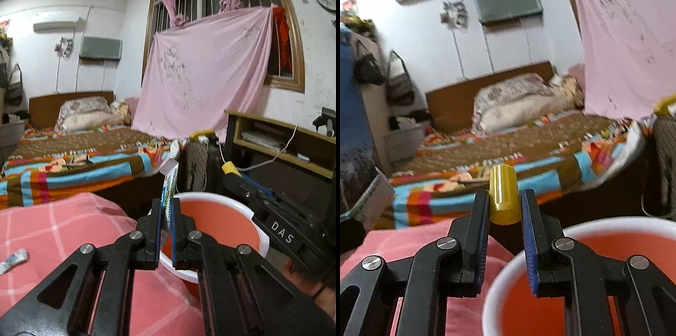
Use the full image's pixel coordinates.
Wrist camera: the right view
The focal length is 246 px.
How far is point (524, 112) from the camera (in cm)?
210.8
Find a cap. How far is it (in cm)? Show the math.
Pixel: (503, 194)
Edges: (489, 195), (519, 194)
Span in the image = sqrt((519 - 489)**2 + (195 - 194)**2) = 30 px
True span ~ 1.5 cm
Depth = focal length * true span / span in the image = 246 * 1.5 / 30 = 12.3 cm
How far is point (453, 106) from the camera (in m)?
2.623
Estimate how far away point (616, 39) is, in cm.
133.1
